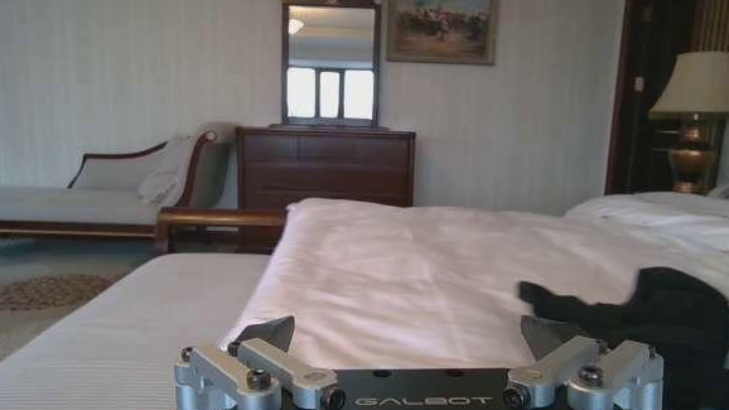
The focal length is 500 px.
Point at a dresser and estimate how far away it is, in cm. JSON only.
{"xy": [291, 164], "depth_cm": 322.0}
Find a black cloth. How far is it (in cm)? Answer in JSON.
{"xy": [675, 313], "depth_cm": 62.3}
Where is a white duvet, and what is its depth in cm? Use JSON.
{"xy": [384, 287], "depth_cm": 83.8}
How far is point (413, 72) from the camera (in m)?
3.650
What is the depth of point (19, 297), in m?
2.471
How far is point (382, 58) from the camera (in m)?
3.615
